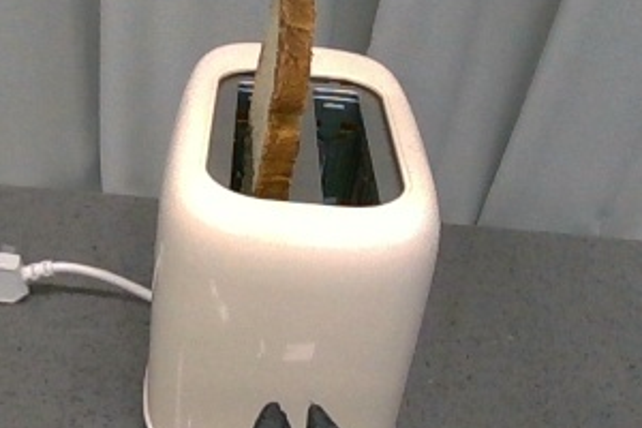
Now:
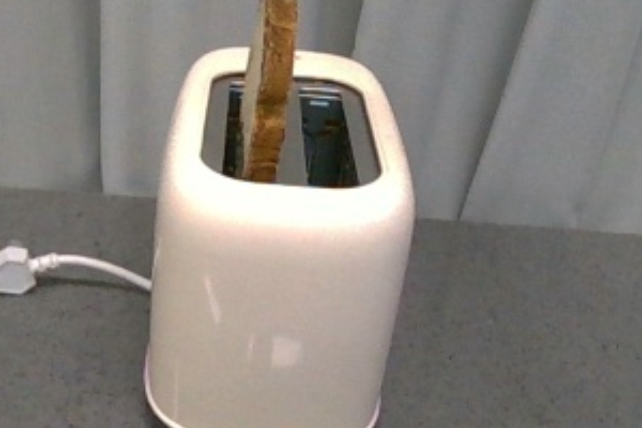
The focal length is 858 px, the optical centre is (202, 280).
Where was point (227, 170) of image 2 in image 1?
[235, 179]
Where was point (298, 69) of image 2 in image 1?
[314, 70]
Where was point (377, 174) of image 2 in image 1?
[399, 190]
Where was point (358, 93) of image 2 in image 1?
[377, 96]
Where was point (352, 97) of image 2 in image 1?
[370, 100]
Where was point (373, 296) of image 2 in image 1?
[393, 323]
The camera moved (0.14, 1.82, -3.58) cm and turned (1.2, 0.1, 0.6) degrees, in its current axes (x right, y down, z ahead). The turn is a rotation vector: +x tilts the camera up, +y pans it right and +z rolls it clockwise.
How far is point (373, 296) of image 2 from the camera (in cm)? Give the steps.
In image 1: (393, 323)
Lens distortion: small
With the camera's turn undone = (393, 323) rotated by (-1.2, -0.1, -0.6) degrees = (392, 339)
Parallax in y = 339 − 296 = 43 px
Pixels from centre = 339 − 280 = 59 px
Depth = (focal length × move down − pixels from centre × move ahead) ÷ parallax = (858 × 1.82 − 59 × (-3.58)) ÷ 43 = (1561.56 − (-211.22)) ÷ 43 = 1772.78 ÷ 43 = 41.2 cm
